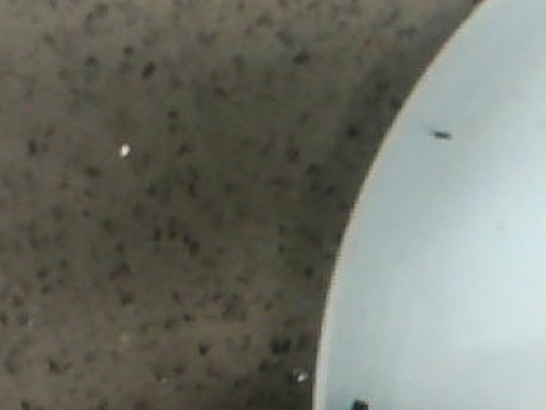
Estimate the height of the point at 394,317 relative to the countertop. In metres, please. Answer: 0.000m.
